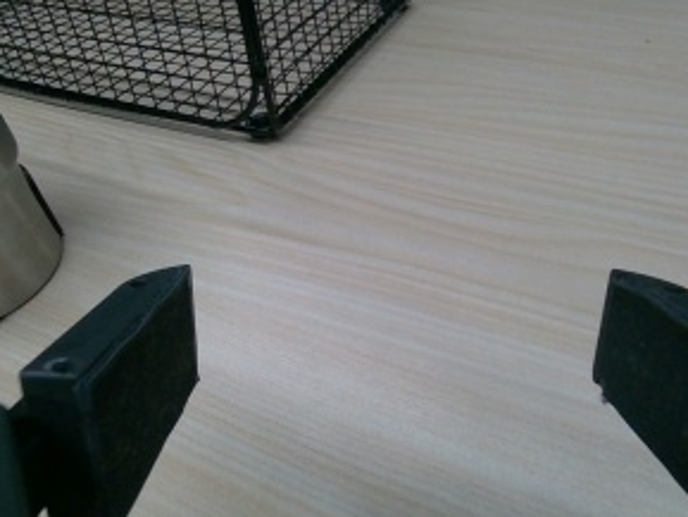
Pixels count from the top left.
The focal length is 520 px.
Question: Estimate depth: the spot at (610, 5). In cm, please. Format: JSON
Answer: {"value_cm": 36.1}

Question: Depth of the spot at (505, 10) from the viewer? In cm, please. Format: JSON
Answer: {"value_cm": 36.4}

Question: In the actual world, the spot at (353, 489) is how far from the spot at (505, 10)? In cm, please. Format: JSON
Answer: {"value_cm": 34.6}

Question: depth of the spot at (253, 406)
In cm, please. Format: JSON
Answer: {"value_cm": 15.6}

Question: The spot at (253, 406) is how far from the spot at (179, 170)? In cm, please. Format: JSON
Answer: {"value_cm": 13.3}

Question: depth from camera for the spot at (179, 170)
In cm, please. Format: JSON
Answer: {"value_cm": 24.4}

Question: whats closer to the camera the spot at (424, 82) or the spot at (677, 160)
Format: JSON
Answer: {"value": "spot at (677, 160)"}

